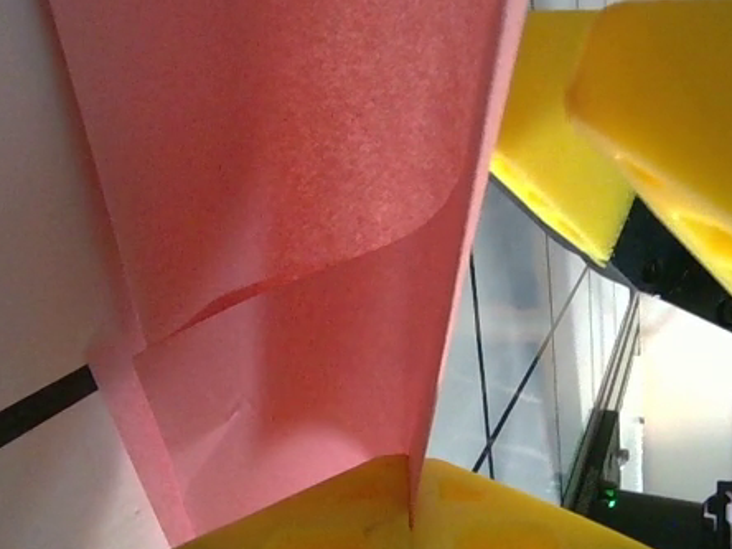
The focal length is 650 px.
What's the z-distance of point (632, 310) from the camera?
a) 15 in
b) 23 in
b
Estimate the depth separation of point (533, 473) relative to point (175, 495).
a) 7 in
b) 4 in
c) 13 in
a
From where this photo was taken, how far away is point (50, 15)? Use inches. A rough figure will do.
3 in
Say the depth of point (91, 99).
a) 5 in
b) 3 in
b
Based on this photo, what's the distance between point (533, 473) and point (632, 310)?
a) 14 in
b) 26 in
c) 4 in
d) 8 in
a
